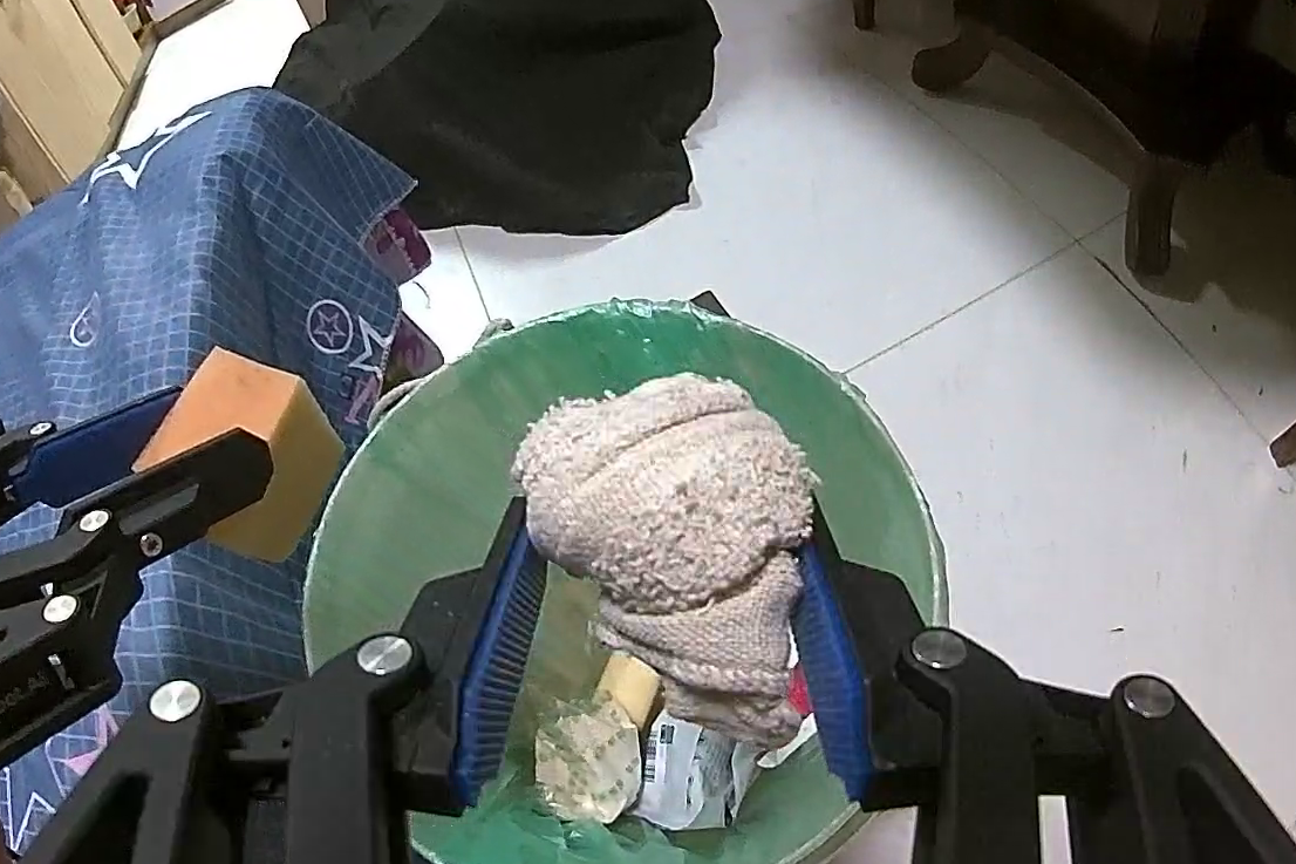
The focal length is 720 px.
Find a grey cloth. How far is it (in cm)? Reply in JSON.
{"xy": [667, 492], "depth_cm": 10.3}
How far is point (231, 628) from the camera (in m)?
0.259
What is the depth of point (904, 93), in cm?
115.6
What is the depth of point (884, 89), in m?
1.171
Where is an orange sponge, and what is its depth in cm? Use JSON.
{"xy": [231, 392], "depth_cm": 15.6}
